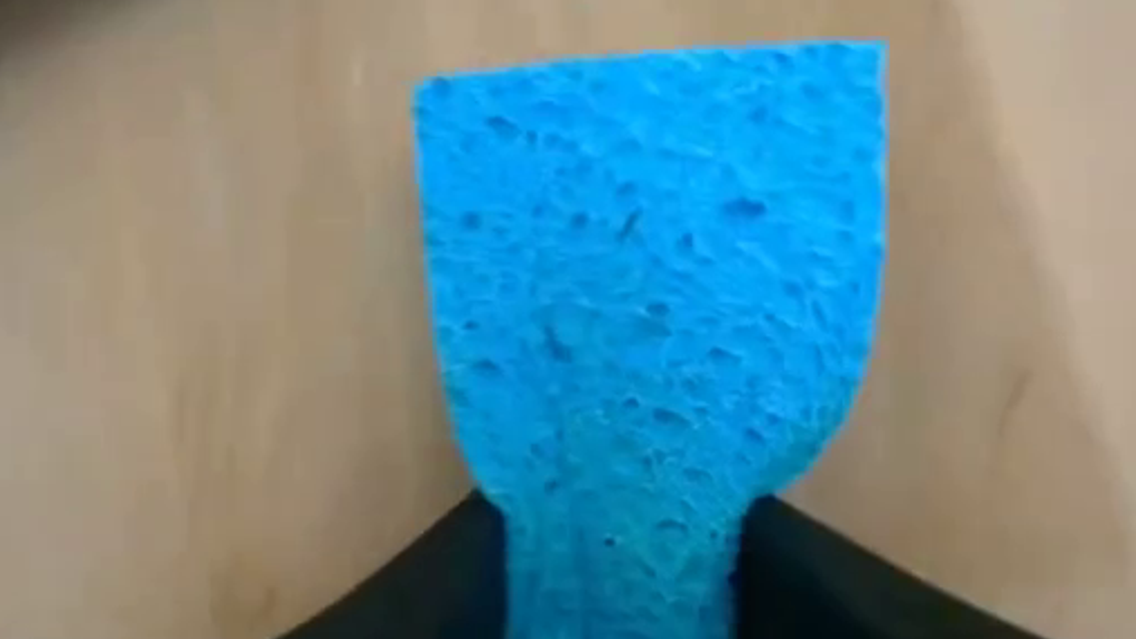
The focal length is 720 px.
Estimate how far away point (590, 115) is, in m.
0.08
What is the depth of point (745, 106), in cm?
8.2
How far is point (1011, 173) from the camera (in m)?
0.11
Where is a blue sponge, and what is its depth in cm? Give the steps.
Pixel: (650, 315)
Opposite edges: (454, 425), (850, 411)
Size in the image = sqrt((850 - 454)**2 + (425 - 411)**2) = 396 px
Actual size ~ 4.8 cm
Depth = focal length * actual size / size in the image = 720 * 4.8 / 396 = 8.7 cm
